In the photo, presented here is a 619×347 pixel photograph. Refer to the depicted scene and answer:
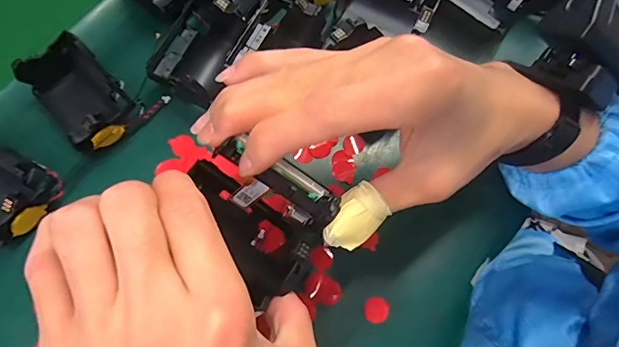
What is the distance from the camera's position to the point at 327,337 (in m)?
0.27

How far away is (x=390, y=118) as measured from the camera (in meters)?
0.17

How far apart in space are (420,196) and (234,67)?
11.4 cm

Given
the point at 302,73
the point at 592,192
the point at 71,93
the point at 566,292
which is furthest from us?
the point at 566,292

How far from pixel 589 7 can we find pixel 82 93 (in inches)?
12.46

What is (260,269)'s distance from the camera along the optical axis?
22.5 centimetres

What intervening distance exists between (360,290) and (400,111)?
150 mm

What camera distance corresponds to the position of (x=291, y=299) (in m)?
0.21

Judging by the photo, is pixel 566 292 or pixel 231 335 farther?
pixel 566 292

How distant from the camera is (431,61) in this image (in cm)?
16.9

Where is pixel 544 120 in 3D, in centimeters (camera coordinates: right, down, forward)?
(12.7, -2.9, 23.0)

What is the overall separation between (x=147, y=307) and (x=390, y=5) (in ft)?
0.94

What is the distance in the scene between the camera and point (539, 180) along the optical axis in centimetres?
28.0

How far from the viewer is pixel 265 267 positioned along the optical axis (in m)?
0.23

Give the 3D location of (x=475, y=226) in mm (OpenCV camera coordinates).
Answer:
(116, 37, 297)

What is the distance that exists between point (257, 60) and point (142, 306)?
130 millimetres

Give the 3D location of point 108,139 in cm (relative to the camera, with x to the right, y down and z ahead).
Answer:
(-13.4, -2.3, 28.3)

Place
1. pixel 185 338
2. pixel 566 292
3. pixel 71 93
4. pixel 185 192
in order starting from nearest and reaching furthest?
1. pixel 185 338
2. pixel 185 192
3. pixel 71 93
4. pixel 566 292

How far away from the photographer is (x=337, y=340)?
26.8 cm

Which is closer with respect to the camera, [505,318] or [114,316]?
[114,316]

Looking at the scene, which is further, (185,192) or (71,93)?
(71,93)

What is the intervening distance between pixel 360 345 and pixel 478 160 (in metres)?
0.14

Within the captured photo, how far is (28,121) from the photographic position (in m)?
0.30
